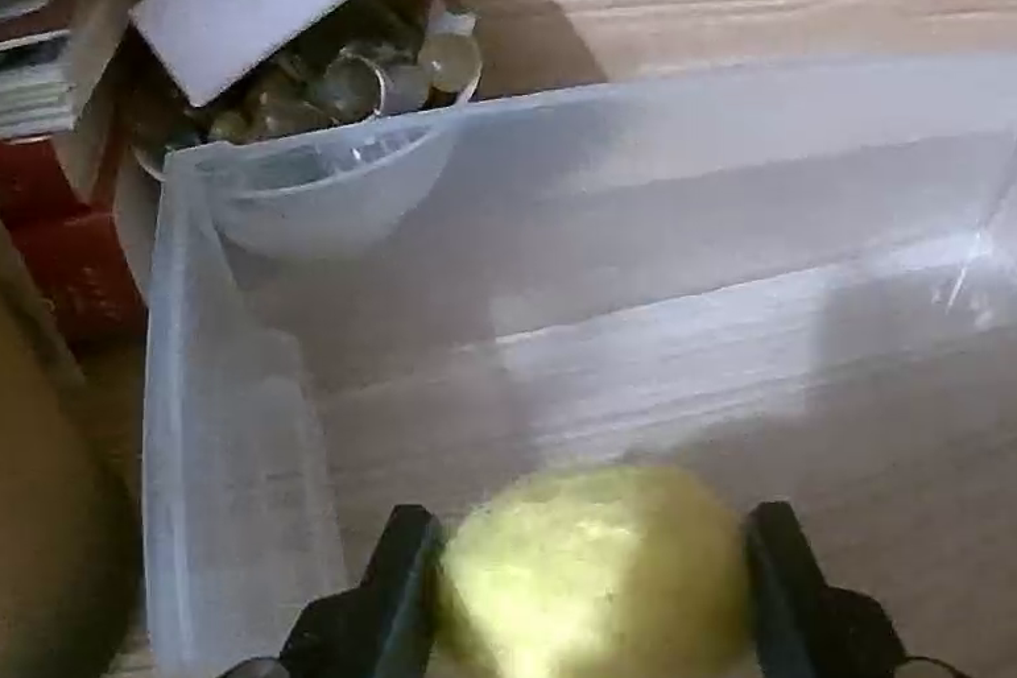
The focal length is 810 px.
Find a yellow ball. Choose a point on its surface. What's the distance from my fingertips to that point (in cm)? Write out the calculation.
Where the fingertips would meet: pixel (594, 536), depth ≈ 13.1 cm
Yellow ball: pixel (585, 586), depth ≈ 9.0 cm
Forward = object depth - fingertip depth = 9.0 - 13.1 = -4.1 cm
Right of the fingertips ≈ -0.1 cm
Down from the fingertips ≈ -0.5 cm
Straight-line distance = √(forward² + right² + down²) = √((-4.1)² + (-0.1)² + (-0.5)²) = 4.1 cm
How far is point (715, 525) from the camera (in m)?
0.105
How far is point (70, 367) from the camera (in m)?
0.199
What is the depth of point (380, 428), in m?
0.203
